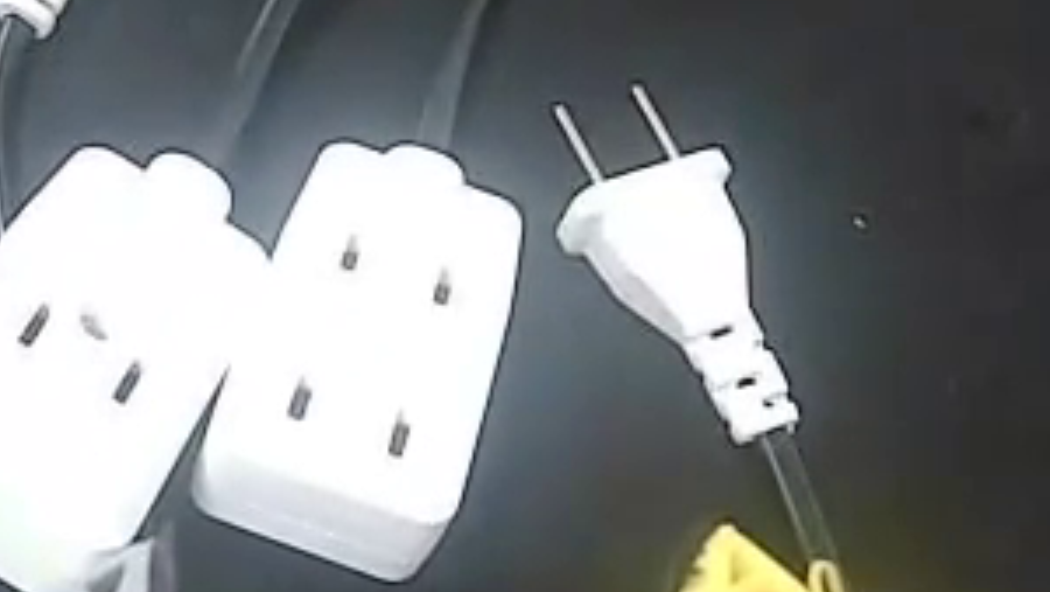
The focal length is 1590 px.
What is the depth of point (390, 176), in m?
0.202
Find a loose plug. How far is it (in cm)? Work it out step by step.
Location: (663, 257)
Edge pixels: (607, 289), (748, 250)
Span in pixels = √((748 − 607)² + (289 − 250)²) = 146 px
True span ≈ 2.0 cm
Depth = focal length × true span ÷ span in pixels = 1590 × 2.0 ÷ 146 = 21.8 cm
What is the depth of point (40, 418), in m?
0.172
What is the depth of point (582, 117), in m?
0.237
